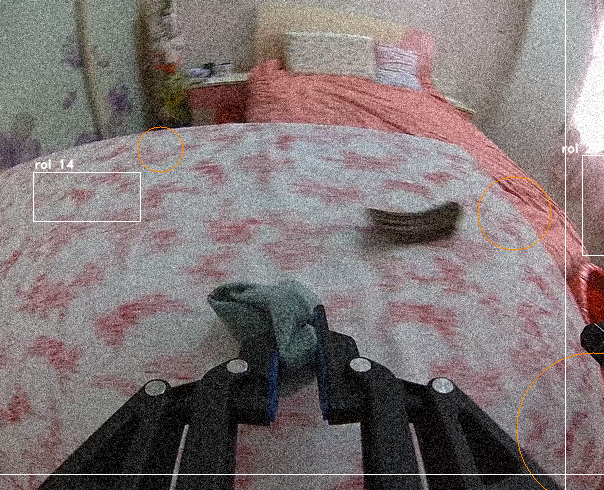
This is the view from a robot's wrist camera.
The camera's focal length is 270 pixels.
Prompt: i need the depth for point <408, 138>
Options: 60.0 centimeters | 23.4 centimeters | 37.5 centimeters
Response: 37.5 centimeters

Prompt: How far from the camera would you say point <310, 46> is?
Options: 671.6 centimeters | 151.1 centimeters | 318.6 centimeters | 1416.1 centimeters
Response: 151.1 centimeters

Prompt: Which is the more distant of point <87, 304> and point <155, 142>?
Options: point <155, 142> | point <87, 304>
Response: point <155, 142>

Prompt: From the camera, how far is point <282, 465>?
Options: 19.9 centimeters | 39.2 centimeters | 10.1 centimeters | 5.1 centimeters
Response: 10.1 centimeters

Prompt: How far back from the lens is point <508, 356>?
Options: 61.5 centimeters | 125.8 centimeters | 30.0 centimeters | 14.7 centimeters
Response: 14.7 centimeters

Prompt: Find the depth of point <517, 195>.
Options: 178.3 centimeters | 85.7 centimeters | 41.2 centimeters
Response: 85.7 centimeters

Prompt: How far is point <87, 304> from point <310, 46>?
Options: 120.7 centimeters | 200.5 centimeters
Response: 200.5 centimeters

